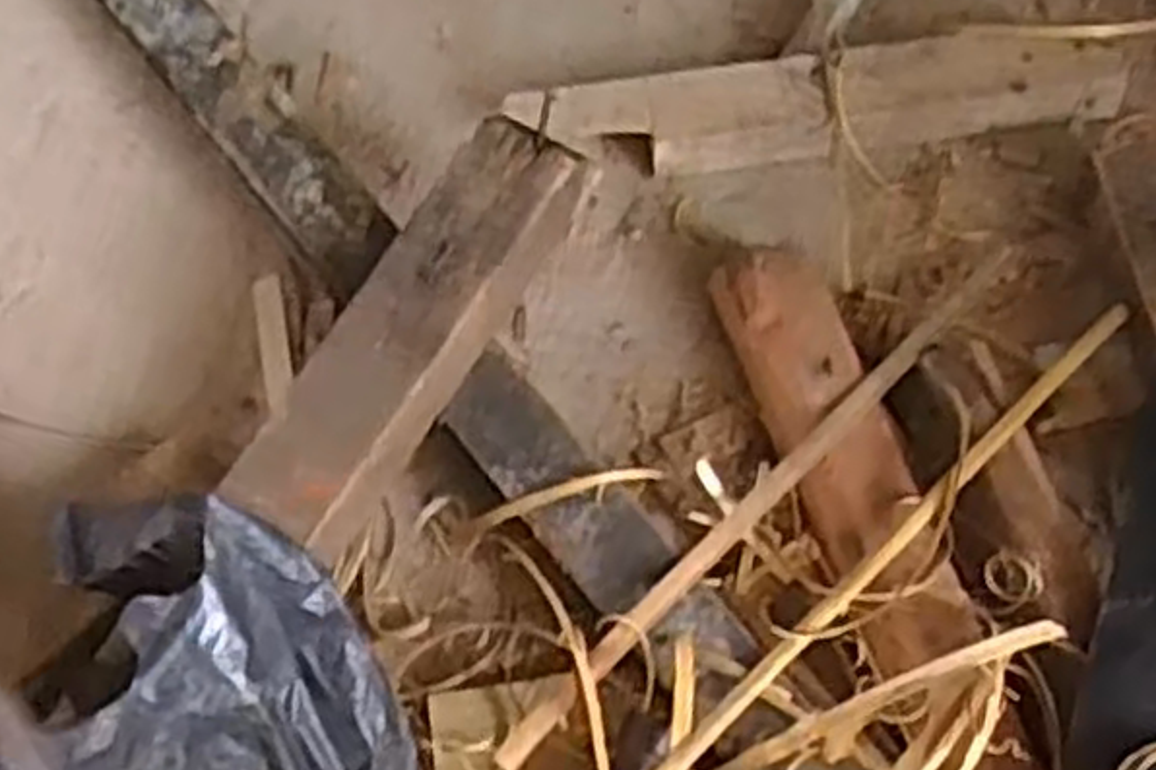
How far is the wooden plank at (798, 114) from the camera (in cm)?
89.2
